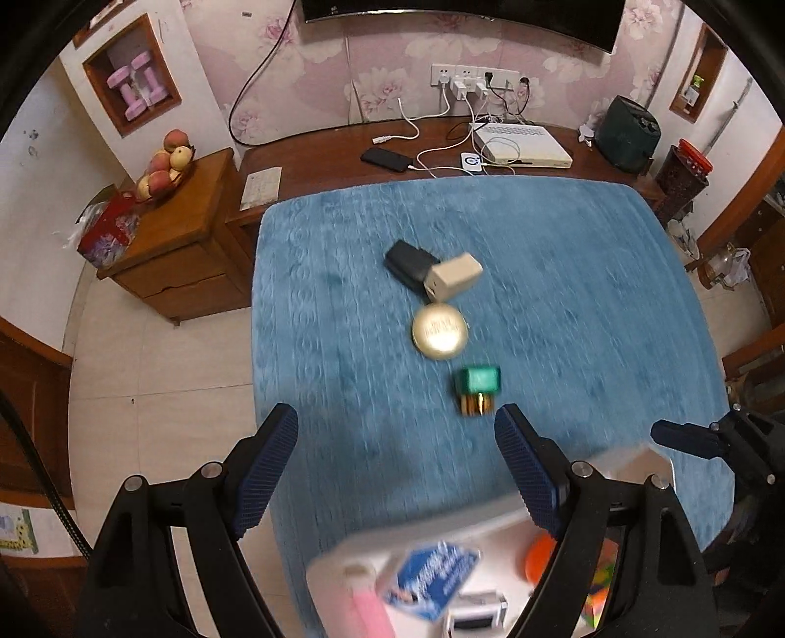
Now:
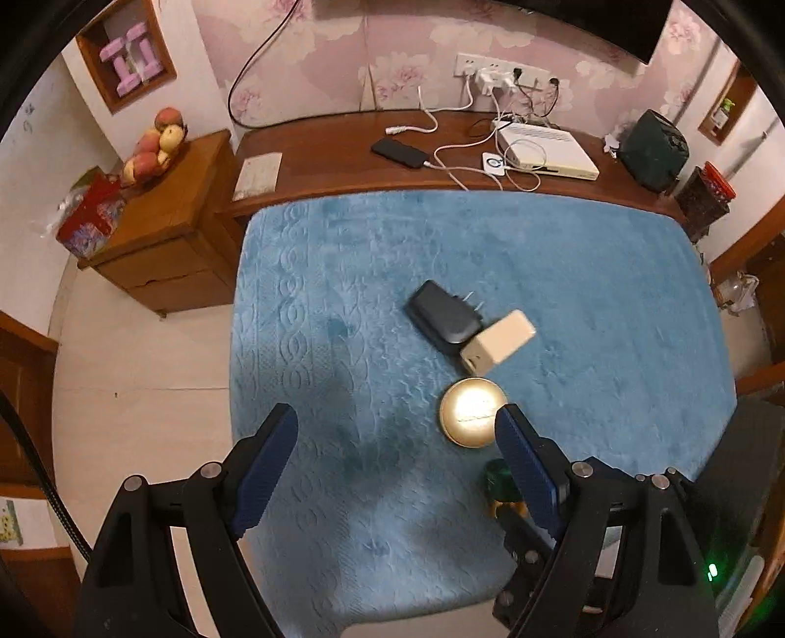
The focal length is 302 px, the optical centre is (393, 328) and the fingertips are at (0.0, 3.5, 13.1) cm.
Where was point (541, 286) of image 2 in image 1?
[494, 242]
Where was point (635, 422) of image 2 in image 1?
[594, 348]
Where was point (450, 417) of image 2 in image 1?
[419, 333]
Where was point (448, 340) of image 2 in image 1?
[414, 278]
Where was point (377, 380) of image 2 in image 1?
[364, 313]
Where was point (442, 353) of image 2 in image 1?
[412, 290]
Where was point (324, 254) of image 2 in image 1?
[322, 231]
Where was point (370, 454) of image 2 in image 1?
[361, 368]
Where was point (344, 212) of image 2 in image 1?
[336, 201]
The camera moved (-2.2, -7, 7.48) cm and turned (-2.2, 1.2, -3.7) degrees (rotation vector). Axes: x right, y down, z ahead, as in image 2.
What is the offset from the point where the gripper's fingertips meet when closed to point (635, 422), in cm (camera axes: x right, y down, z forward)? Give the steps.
Match in image 1: (594, 348)
Lens distortion: too large to triangulate
Depth ≈ 22.1 cm
Right of the camera ≈ 24.4 cm
Down from the camera ≈ 9.5 cm
Offset = (right, down, depth) - fingertips = (24.4, 9.5, 22.1) - (0.0, 3.5, 13.1) = (24.4, 6.0, 9.0) cm
Is that point where the fingertips would close? no
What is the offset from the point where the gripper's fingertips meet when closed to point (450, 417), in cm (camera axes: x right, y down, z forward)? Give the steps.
Match in image 1: (419, 333)
Lens distortion: small
With the camera's turn undone = (419, 333) rotated by (2.2, -1.2, 3.7) degrees = (413, 323)
Parallax in y = 323 - 417 = -94 px
Pixels from centre = 323 - 328 = -5 px
Depth = (focal length · move down - pixels from centre · move ahead) / parallax = (302 · (-7) - (-5) · 7.48) / (-94) = (-2114 - (-37.4)) / (-94) = -2076.6 / (-94) = 22.1 cm
Right of the camera ≈ 4.3 cm
Down from the camera ≈ 6.8 cm
Offset = (right, down, depth) - fingertips = (4.3, 6.8, 22.1) - (0.0, 3.5, 13.1) = (4.3, 3.3, 9.0) cm
Is that point where the fingertips would close? no
